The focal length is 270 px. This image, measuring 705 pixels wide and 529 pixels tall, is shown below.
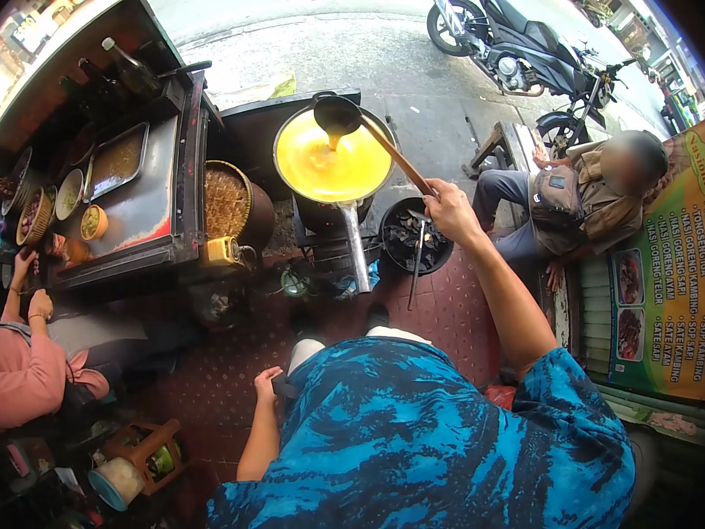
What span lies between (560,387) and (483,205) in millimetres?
1158

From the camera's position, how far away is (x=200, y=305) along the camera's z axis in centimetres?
106.0

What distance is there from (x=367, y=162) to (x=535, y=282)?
918mm

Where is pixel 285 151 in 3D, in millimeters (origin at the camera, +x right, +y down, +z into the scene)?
(-181, -313, 685)

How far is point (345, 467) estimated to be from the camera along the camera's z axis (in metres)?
0.190

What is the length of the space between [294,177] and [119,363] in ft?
2.533

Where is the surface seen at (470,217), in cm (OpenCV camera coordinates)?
(17.9, -7.1, 37.8)

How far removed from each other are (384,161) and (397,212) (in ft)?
1.322

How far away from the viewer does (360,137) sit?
0.713 meters

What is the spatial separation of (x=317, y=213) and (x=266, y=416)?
2.407ft

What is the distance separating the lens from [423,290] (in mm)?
1349

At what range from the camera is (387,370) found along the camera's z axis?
12.55 inches

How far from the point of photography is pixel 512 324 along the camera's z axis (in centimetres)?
34.4

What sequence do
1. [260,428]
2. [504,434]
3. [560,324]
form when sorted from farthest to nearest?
[560,324], [260,428], [504,434]

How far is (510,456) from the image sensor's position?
0.498 feet

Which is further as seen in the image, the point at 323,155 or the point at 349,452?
the point at 323,155

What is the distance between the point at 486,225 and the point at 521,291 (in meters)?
1.158

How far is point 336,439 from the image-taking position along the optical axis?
0.231m

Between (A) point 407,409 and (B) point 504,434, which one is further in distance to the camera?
(A) point 407,409

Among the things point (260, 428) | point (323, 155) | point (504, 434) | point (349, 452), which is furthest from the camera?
point (323, 155)

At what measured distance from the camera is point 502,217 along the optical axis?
145.6 centimetres

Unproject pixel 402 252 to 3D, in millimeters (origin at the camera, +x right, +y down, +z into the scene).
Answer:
(196, -45, 1046)

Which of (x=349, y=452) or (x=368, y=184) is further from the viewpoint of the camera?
(x=368, y=184)
